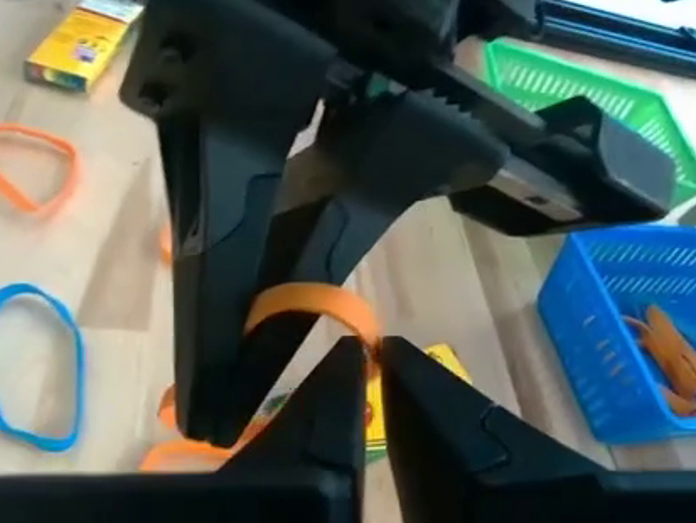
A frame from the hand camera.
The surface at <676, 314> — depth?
Approx. 35.3 cm.
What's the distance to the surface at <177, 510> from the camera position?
Approx. 3.4 cm.
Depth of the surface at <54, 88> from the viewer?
Approx. 31.8 cm.
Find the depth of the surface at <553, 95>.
Approx. 42.3 cm.
